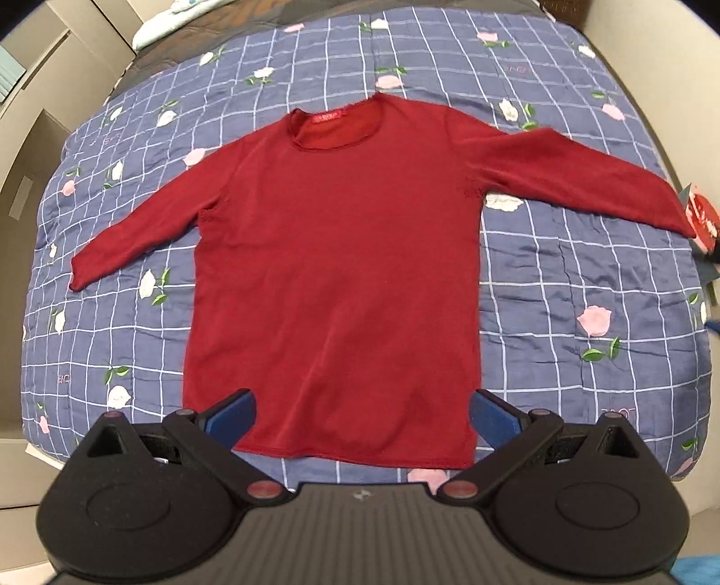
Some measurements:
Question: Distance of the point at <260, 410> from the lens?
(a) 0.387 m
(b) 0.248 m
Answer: a

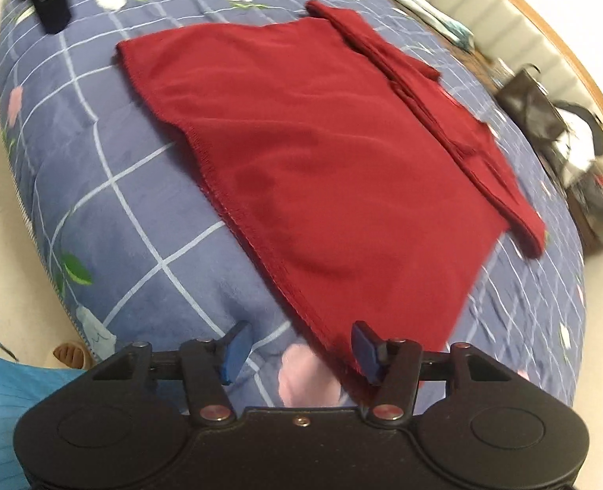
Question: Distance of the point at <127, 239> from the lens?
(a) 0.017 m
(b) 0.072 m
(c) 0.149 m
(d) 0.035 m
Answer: c

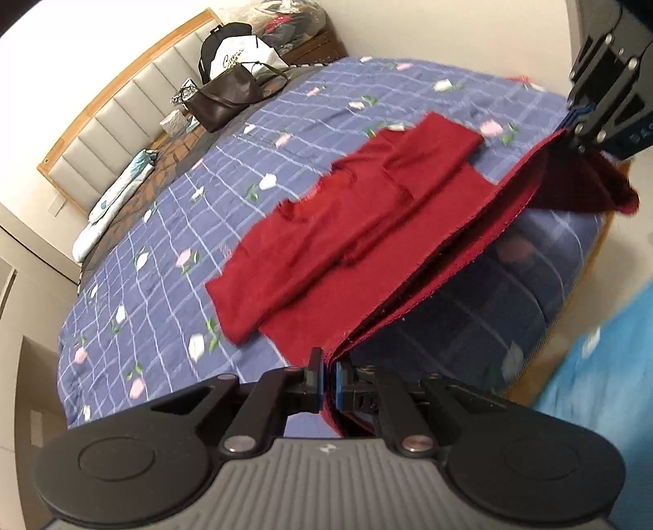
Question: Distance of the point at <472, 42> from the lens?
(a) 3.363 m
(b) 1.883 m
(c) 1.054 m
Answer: c

